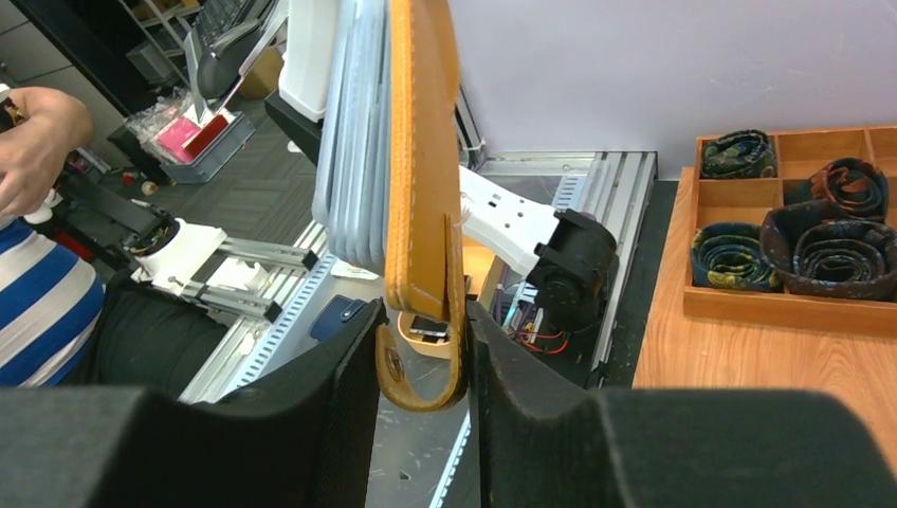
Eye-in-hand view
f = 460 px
In this image, the grey leaves @ (x=354, y=159) sits on the gripper's left.
Depth-wise, along the approach, the grey leaves @ (x=354, y=159) lies in front of the fingers by 2 cm.
